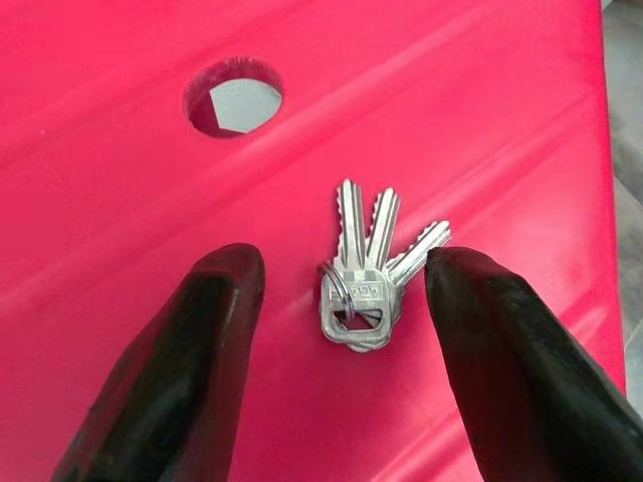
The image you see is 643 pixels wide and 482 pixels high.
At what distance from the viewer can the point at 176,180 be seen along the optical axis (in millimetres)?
116

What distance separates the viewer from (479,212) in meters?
0.120

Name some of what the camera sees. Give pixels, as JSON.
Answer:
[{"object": "ring", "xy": [348, 295]}]

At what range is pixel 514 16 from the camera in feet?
0.447

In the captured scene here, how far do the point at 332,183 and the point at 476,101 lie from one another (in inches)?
2.15

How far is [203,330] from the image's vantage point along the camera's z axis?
0.061 metres

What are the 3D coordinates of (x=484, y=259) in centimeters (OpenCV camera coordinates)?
(3.5, 0.5, 8.5)

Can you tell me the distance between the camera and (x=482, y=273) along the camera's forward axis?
0.074 m

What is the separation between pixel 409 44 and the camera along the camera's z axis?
131mm

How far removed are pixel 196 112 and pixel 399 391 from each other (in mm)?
100

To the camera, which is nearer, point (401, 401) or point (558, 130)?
point (401, 401)

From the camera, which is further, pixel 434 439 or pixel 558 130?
pixel 558 130

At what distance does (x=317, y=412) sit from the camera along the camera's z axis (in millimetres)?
101

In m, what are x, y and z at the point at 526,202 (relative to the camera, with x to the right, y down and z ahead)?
(0.063, -0.010, 0.122)

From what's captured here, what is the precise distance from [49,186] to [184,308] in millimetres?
76

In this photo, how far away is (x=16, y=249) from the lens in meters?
0.107

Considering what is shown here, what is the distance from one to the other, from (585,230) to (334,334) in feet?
0.271

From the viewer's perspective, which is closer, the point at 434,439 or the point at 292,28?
the point at 434,439
